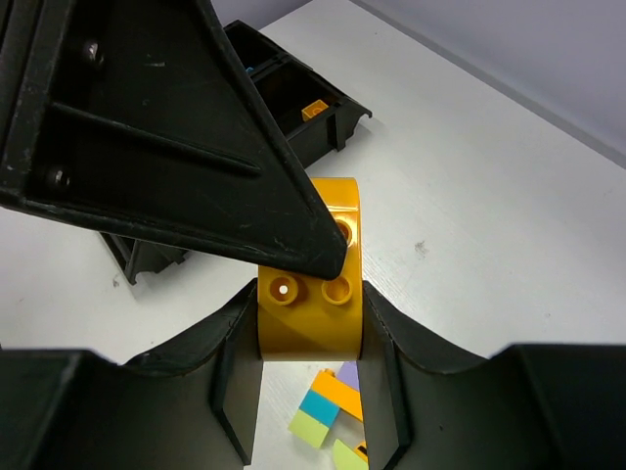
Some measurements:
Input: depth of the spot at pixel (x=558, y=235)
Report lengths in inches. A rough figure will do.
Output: Its depth is about 17 in.
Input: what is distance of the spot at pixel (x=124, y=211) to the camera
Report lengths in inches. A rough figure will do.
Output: Roughly 4 in.
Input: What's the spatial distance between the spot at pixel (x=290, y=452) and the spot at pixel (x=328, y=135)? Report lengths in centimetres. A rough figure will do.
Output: That's roughly 35 cm.
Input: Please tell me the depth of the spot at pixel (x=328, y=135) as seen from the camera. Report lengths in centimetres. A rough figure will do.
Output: About 48 cm from the camera.
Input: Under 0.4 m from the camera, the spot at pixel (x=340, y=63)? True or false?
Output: False
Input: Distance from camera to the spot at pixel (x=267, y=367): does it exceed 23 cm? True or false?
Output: True
